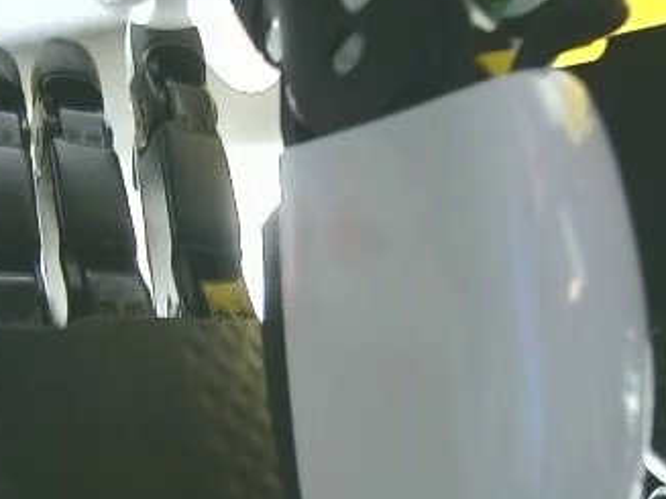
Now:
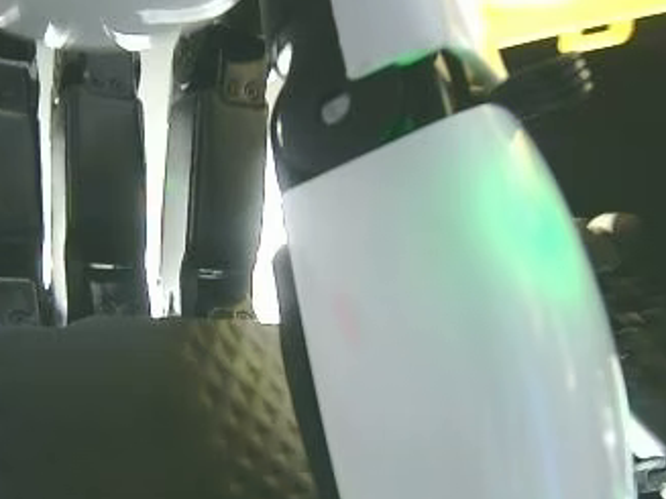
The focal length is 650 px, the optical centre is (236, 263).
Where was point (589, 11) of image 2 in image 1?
hidden
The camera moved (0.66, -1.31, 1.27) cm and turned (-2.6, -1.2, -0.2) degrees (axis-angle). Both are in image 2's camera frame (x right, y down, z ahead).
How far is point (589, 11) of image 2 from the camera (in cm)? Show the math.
In image 1: hidden, so can't triangulate
Depth by eye ≈ 25.5 cm
